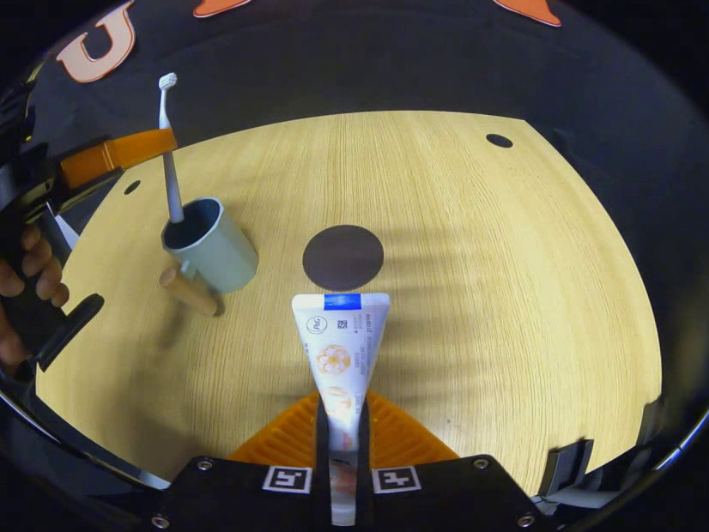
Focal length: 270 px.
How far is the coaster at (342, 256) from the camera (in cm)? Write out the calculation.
Real size ≈ 8.5 cm
Edges: (302, 258), (384, 258)
Size in the image = 384 − 302 = 82 px
Depth = focal length × real size / size in the image = 270 × 8.5 / 82 = 28.0 cm
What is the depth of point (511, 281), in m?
0.240
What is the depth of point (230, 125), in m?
0.526
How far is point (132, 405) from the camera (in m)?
0.220
